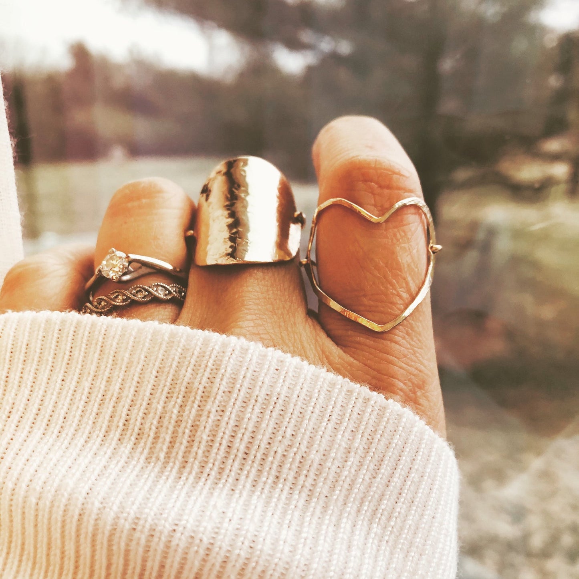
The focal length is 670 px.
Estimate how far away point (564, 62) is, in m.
0.160
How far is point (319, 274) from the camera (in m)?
0.116
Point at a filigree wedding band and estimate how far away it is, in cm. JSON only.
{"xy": [134, 297], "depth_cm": 11.6}
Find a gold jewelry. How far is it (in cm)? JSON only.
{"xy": [376, 220], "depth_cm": 11.0}
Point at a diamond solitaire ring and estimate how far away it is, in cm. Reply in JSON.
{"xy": [128, 268], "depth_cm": 11.7}
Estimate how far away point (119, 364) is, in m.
0.103
